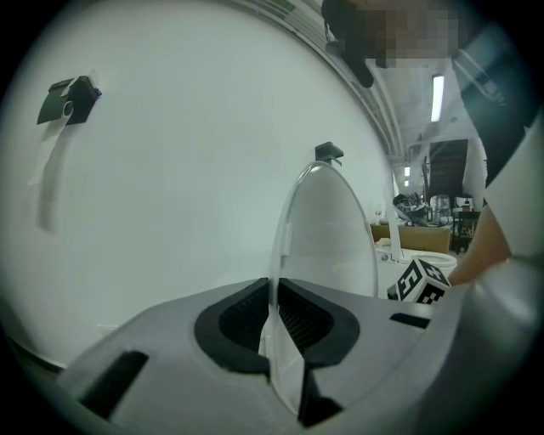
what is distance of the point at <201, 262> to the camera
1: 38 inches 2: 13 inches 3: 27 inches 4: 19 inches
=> 2
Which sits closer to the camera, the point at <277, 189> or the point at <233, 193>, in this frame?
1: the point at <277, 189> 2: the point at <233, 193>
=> 2
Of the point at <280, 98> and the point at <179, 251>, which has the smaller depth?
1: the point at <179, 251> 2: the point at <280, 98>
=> 1
